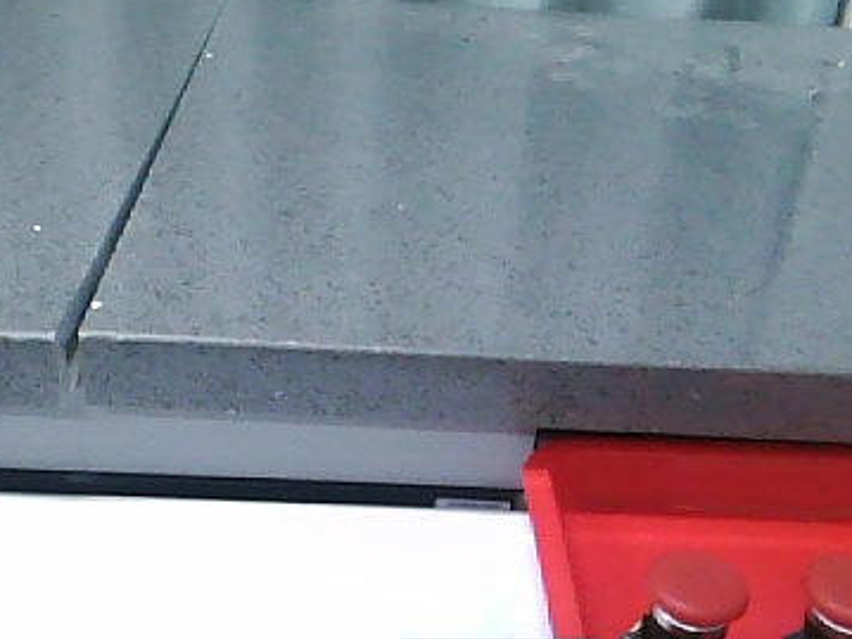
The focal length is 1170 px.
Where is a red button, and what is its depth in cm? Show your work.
Position in the image: (698, 590)
Edges: (651, 590), (746, 590)
Span in pixels = 746 − 651 = 95 px
Physical span ≈ 3.5 cm
Distance = focal length × physical span / span in pixels = 1170 × 3.5 / 95 = 43.1 cm
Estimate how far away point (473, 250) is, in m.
0.62
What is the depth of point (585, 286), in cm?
58.9
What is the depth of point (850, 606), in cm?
42.6
